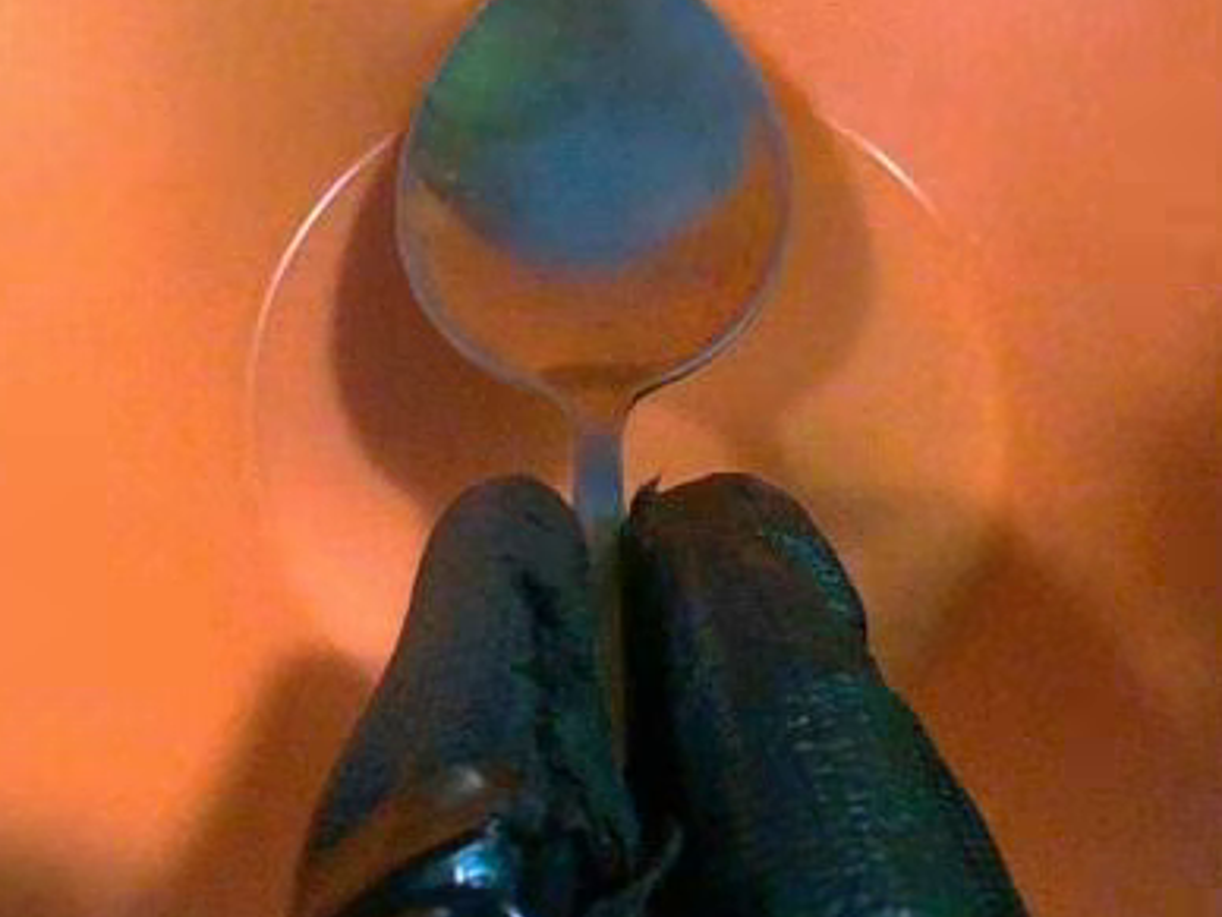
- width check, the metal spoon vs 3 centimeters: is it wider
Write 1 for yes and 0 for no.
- 1
